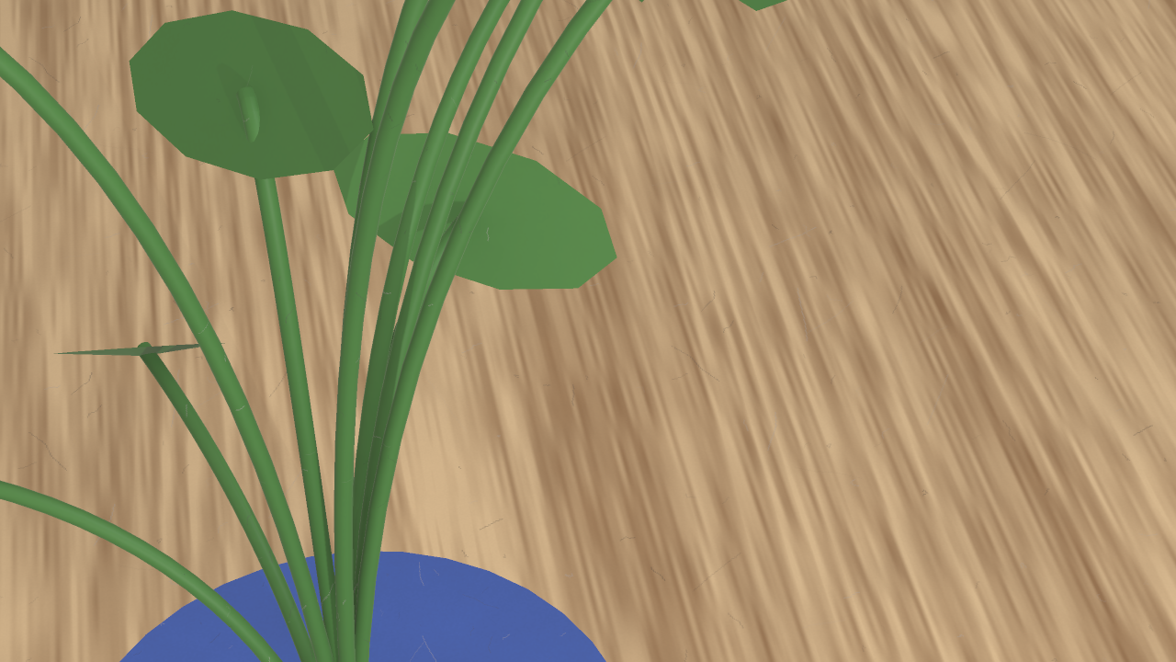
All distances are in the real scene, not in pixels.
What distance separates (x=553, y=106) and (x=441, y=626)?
0.420 m

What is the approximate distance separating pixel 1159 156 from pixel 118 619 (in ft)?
1.554

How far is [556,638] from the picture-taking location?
562 millimetres

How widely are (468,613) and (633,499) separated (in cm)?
21.0

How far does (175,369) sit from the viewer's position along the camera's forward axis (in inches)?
32.45

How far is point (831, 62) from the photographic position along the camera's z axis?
3.182ft

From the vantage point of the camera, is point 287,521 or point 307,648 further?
point 307,648

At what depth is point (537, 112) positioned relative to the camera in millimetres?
943

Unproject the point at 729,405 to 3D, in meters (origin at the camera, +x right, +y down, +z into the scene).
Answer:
(0.053, 0.028, 0.808)

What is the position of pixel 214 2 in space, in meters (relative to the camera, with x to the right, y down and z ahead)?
(-0.174, -0.153, 1.008)

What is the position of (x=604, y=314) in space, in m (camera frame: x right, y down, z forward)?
(0.006, -0.006, 0.846)

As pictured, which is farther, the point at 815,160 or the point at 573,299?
the point at 815,160

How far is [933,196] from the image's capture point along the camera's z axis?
89.9 cm

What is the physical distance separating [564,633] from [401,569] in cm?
4.9

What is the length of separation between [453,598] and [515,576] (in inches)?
6.87

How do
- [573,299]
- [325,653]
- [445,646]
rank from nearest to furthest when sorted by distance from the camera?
[325,653] < [445,646] < [573,299]

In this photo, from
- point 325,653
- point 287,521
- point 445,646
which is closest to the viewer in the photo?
point 287,521

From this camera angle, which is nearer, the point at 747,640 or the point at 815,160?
the point at 747,640

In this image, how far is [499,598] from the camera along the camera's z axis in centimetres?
57.3

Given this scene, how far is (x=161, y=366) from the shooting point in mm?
548

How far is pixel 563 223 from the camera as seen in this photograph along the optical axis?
0.484 m

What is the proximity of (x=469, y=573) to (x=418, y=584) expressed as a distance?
0.045ft

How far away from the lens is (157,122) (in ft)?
1.437
